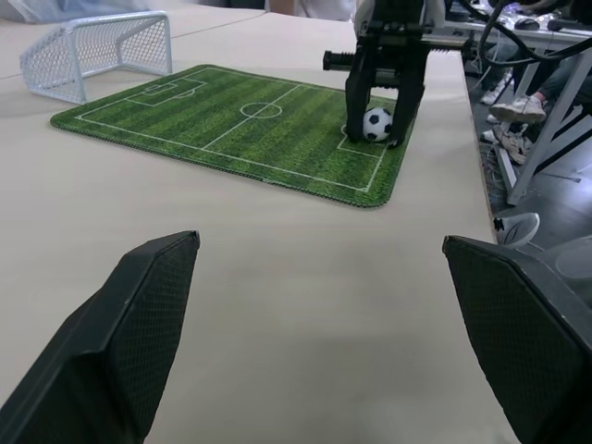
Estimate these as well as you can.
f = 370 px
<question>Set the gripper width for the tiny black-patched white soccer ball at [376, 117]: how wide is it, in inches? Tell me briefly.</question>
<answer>Width-wise, the tiny black-patched white soccer ball at [376, 117] comes in at 0.7 inches.</answer>
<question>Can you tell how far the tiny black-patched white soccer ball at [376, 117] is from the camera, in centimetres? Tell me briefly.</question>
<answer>From the lens, the tiny black-patched white soccer ball at [376, 117] is about 24.6 centimetres away.</answer>
